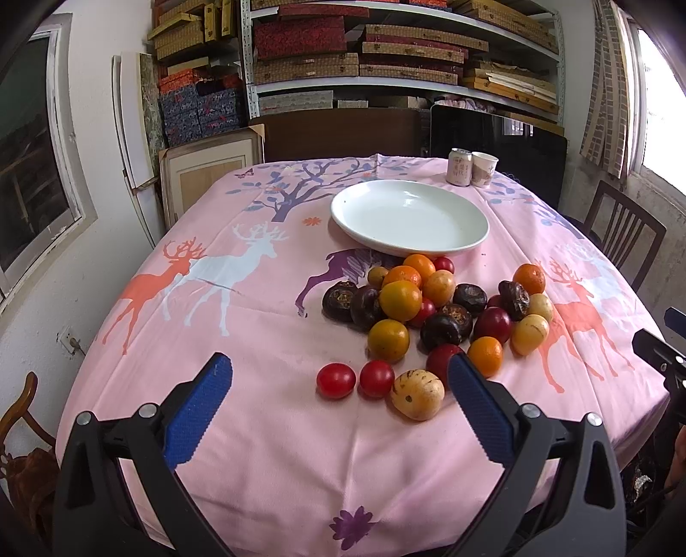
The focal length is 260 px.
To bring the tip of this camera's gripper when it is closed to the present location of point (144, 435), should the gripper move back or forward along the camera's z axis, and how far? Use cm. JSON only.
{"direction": "back", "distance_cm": 8.1}

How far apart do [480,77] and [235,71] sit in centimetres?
144.1

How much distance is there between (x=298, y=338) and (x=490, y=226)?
397 mm

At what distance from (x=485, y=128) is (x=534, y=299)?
1301 mm

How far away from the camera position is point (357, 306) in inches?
9.72

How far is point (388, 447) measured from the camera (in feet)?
0.532

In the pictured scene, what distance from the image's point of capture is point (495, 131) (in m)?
1.065

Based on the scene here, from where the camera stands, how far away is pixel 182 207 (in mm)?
1287

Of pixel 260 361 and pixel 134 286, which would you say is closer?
pixel 260 361

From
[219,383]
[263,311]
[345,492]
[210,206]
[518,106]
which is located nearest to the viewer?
[219,383]

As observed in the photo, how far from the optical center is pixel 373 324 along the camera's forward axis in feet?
0.805

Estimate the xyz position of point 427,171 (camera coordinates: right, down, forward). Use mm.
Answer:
(248, -312, 666)

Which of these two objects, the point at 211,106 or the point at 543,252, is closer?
the point at 543,252

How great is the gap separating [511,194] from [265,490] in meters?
0.731

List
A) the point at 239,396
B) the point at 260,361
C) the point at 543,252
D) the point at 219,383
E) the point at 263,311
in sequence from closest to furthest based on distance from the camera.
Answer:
the point at 219,383 < the point at 239,396 < the point at 260,361 < the point at 263,311 < the point at 543,252

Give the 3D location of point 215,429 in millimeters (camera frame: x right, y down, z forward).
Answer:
(-101, 120, 174)

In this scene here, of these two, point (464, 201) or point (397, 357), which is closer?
point (397, 357)

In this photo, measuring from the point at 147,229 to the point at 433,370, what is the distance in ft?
5.320

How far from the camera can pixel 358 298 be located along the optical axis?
250 millimetres

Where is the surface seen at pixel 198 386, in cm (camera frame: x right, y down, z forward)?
(-5.1, 3.8, 8.1)

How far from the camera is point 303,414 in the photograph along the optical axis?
0.190m

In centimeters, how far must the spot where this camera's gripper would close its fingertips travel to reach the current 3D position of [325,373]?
7.8

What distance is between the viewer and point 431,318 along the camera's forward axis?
0.736 feet

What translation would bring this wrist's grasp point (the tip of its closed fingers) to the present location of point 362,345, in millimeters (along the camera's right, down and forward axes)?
(23, 26, 114)

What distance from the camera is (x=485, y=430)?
7.0cm

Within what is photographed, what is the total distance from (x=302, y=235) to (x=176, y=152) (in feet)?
4.356

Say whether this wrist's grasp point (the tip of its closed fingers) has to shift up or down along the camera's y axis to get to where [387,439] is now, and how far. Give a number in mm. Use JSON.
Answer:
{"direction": "down", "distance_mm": 82}
